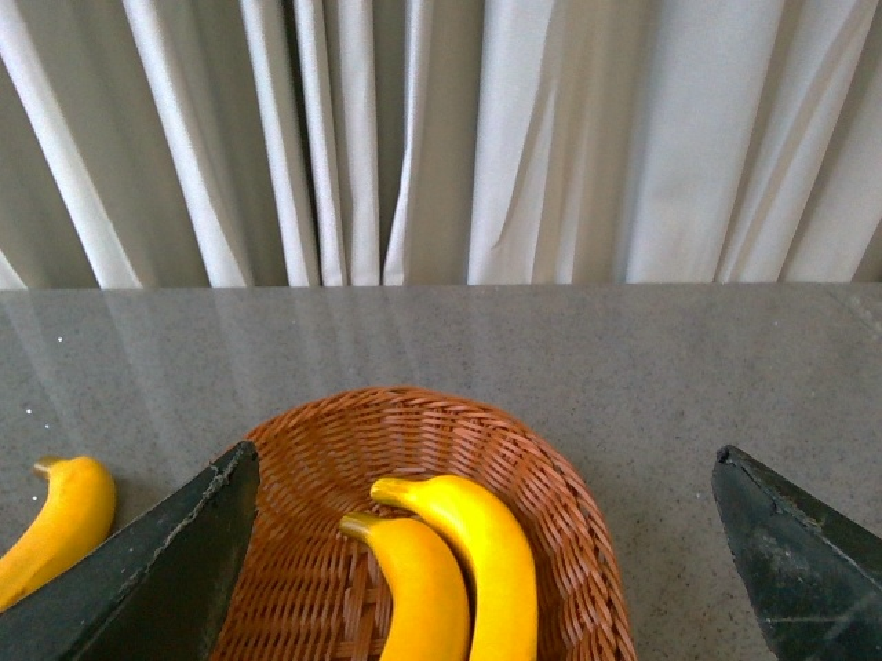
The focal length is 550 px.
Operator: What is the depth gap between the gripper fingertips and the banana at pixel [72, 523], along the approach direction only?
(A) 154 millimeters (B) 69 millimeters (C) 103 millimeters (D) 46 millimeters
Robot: (A)
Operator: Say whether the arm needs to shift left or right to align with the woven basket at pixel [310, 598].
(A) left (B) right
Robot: (A)
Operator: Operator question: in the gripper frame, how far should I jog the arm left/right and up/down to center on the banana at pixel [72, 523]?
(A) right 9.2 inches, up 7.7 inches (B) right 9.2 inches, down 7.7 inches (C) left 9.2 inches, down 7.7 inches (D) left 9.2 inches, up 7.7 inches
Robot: (C)
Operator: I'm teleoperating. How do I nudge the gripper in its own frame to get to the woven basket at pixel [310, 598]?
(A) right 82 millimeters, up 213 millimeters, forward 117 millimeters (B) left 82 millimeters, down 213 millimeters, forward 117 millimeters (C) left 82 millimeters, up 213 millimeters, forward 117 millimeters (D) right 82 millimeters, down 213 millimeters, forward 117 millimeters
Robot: (B)
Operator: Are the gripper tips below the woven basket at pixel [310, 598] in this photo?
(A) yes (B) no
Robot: (B)
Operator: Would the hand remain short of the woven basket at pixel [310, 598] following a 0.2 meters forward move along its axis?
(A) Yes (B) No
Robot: (B)
